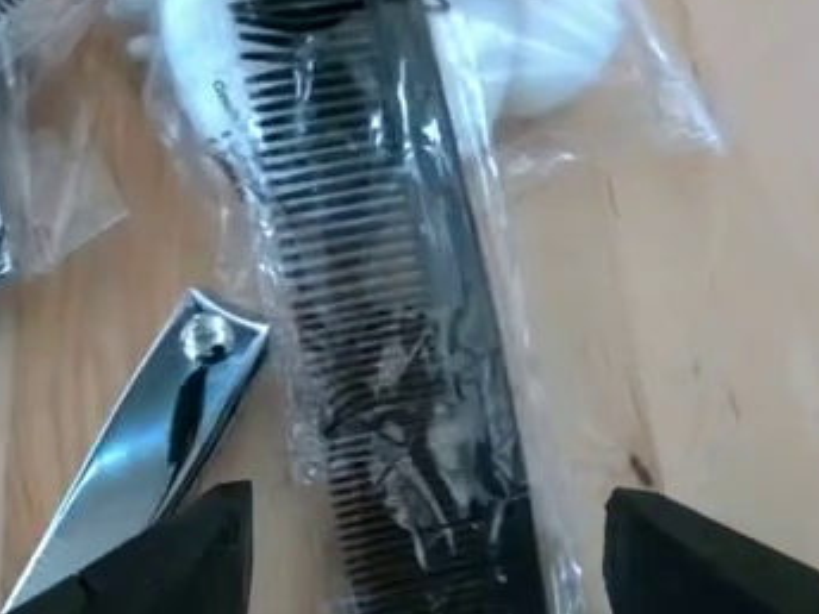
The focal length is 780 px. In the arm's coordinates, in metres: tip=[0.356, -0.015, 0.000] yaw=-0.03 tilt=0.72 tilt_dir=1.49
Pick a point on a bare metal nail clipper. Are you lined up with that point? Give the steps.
Bare metal nail clipper: pixel (129, 462)
Where the gripper would land if it went straight down: (423, 519)
Offset right in the picture ≈ -0.043 m
Offset up in the picture ≈ 0.008 m
Picture right, in the arm's axes = (cos(yaw), sin(yaw)) = (cos(-0.03), sin(-0.03)) = (1.000, -0.030)
Picture up, in the arm's axes = (-sin(yaw), cos(yaw)) = (0.030, 1.000)
Move = offset right * picture right + offset up * picture up = -0.043 * (1.000, -0.030) + 0.008 * (0.030, 1.000) = (-0.043, 0.009) m
New position = tip + move = (0.356, -0.015) + (-0.043, 0.009) = (0.313, -0.006) m
Distance to move = sqrt((-0.043)^2 + 0.009^2) = 0.044 m
Lined up (within 0.02 m)? 0.044 >= 0.02, so no
